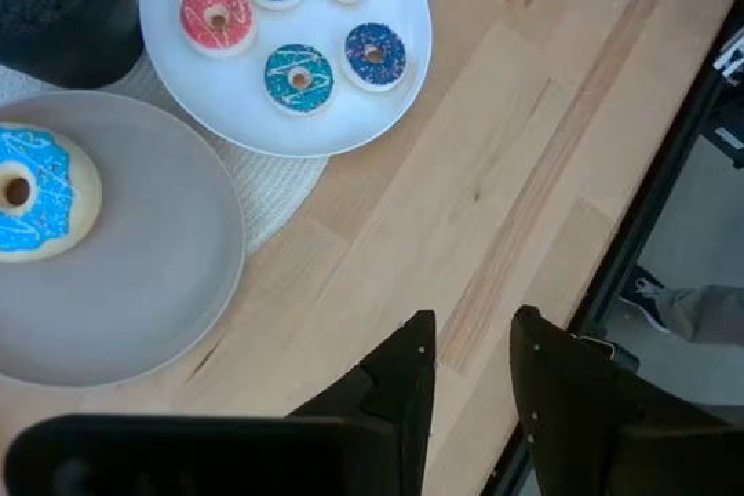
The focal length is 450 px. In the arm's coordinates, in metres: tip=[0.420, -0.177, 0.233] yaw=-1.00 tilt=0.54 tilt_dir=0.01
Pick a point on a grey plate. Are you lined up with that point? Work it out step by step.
Grey plate: at (88, 316)
Going straight down, the gripper lands at: (338, 309)
Offset right in the image ≈ -0.162 m
Offset up in the image ≈ -0.004 m
Image right, in the arm's axes = (cos(yaw), sin(yaw)) = (cos(-1.00), sin(-1.00)) = (0.540, -0.841)
Image up, in the arm's axes = (-sin(yaw), cos(yaw)) = (0.841, 0.540)
Move = offset right · image right + offset up · image up = -0.162 · (0.540, -0.841) + (-0.004) · (0.841, 0.540) = (-0.091, 0.134) m
Target = tip + move = (0.420, -0.177) + (-0.091, 0.134) = (0.329, -0.043) m
Length of the move = √((-0.091)² + 0.134²) = 0.162 m
Lined up (within 0.02 m)? 0.162 ≥ 0.02, so no
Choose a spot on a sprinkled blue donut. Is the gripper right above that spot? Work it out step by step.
Sprinkled blue donut: at (296, 59)
Going straight down, the gripper lands at: (338, 309)
Offset right in the image ≈ -0.036 m
Offset up in the image ≈ 0.175 m
Image right, in the arm's axes = (cos(yaw), sin(yaw)) = (cos(-1.00), sin(-1.00)) = (0.540, -0.841)
Image up, in the arm's axes = (-sin(yaw), cos(yaw)) = (0.841, 0.540)
Move = offset right · image right + offset up · image up = -0.036 · (0.540, -0.841) + 0.175 · (0.841, 0.540) = (0.128, 0.125) m
Target = tip + move = (0.420, -0.177) + (0.128, 0.125) = (0.548, -0.052) m
Length of the move = √(0.128² + 0.125²) = 0.179 m
Lined up (within 0.02 m)? 0.179 ≥ 0.02, so no
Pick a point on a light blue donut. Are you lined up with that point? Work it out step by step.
Light blue donut: at (6, 233)
Going straight down, the gripper lands at: (338, 309)
Offset right in the image ≈ -0.194 m
Offset up in the image ≈ 0.045 m
Image right, in the arm's axes = (cos(yaw), sin(yaw)) = (cos(-1.00), sin(-1.00)) = (0.540, -0.841)
Image up, in the arm's axes = (-sin(yaw), cos(yaw)) = (0.841, 0.540)
Move = offset right · image right + offset up · image up = -0.194 · (0.540, -0.841) + 0.045 · (0.841, 0.540) = (-0.067, 0.187) m
Target = tip + move = (0.420, -0.177) + (-0.067, 0.187) = (0.353, 0.010) m
Length of the move = √((-0.067)² + 0.187²) = 0.199 m
Lined up (within 0.02 m)? 0.199 ≥ 0.02, so no
